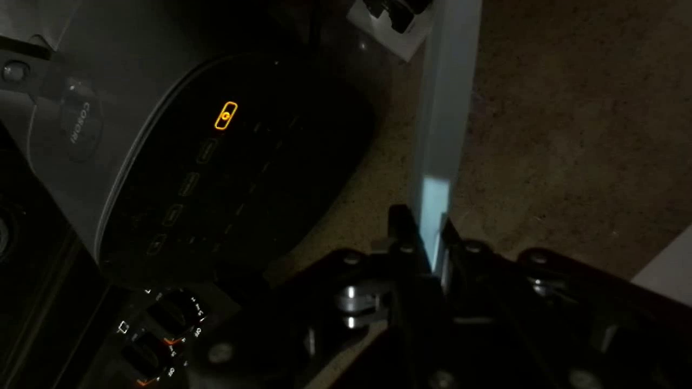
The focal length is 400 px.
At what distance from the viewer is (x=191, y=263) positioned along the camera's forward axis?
384 mm

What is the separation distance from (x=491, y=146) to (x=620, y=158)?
0.117 meters

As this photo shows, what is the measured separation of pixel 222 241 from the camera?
39.4cm

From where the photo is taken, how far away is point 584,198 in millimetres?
389

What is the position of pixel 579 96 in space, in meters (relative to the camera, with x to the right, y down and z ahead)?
(0.227, -0.097, 0.390)

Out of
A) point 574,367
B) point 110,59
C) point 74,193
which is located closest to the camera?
point 574,367

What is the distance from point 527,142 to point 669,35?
14.6cm

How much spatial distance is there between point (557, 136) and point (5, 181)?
610mm

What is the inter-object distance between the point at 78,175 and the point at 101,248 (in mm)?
60

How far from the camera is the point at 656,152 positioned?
363 mm

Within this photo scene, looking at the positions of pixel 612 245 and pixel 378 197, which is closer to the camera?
pixel 612 245

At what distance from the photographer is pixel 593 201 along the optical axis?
38.6 centimetres

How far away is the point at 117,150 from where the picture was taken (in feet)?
0.905

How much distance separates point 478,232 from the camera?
435mm

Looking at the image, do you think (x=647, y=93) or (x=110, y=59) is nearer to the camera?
(x=110, y=59)

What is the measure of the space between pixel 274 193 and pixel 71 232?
14.21 inches

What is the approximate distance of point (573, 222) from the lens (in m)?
0.394

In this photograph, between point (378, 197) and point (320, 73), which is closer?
point (320, 73)

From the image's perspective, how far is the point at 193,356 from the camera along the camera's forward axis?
0.081 meters

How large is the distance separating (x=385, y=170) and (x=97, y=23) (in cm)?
31.5

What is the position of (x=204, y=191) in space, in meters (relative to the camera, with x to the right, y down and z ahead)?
(-0.119, -0.003, 0.328)

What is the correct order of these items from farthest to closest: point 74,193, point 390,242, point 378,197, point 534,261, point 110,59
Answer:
point 378,197, point 74,193, point 110,59, point 390,242, point 534,261

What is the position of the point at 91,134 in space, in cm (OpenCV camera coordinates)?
(-19.0, -4.5, 29.2)
